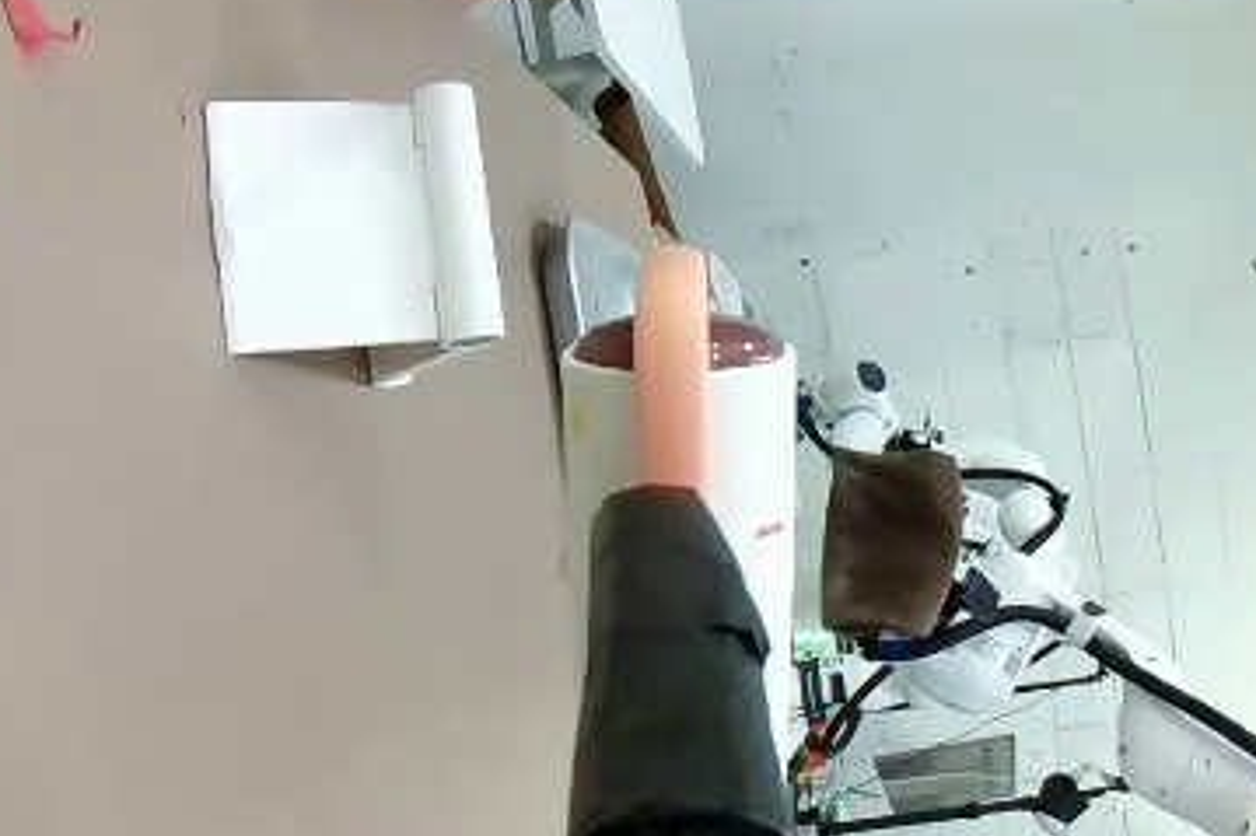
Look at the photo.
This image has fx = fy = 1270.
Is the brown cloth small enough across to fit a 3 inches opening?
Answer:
No.
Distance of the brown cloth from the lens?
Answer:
Depth: 41.4 inches.
